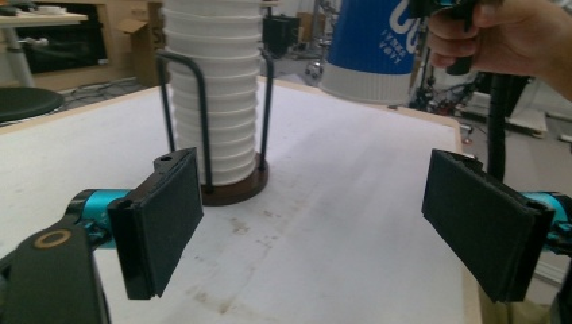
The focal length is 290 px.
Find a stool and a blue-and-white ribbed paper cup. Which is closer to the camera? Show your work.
Stool: pixel (26, 103), depth ~ 95.2 cm
Blue-and-white ribbed paper cup: pixel (366, 77), depth ~ 21.9 cm
Depths: 21.9 < 95.2
Answer: blue-and-white ribbed paper cup
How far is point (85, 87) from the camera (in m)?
2.341
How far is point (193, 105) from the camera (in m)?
0.238
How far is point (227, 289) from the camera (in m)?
0.194
